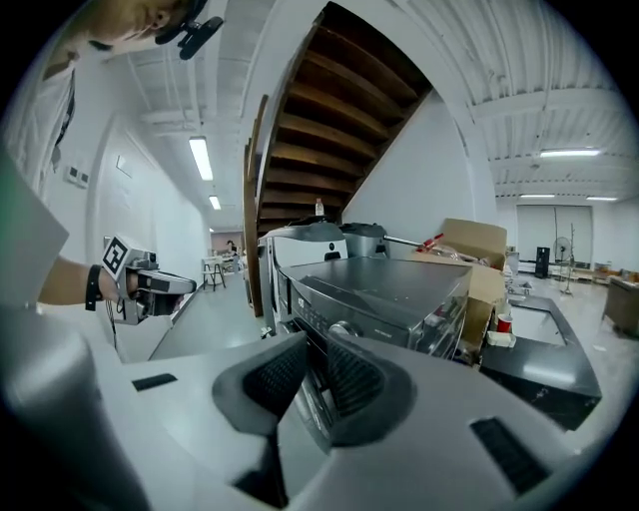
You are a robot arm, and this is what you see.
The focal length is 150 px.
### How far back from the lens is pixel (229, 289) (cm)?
~302 centimeters

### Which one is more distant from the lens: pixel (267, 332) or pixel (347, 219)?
Pixel (347, 219)

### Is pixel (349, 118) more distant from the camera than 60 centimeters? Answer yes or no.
Yes

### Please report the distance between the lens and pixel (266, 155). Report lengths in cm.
~110 centimeters

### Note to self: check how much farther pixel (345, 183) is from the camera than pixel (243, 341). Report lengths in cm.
~46 centimeters

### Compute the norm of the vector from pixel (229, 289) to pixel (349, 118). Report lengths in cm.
~360 centimeters

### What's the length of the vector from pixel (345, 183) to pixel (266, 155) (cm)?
~105 centimeters

